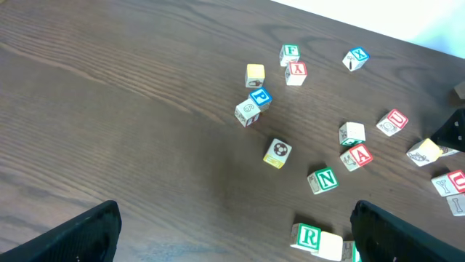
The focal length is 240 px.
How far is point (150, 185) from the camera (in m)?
0.347
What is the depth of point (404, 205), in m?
0.367
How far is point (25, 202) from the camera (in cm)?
32.3
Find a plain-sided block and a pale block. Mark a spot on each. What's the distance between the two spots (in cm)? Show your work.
Plain-sided block: at (351, 130), depth: about 38.2 cm
Pale block: at (248, 110), depth: about 38.2 cm
Offset in the image plane: about 17.1 cm
Depth offset = 38.2 - 38.2 = 0.0 cm
Distance = sqrt(offset in the image plane^2 + depth offset^2) = sqrt(17.1^2 + 0.0^2) = 17.1 cm
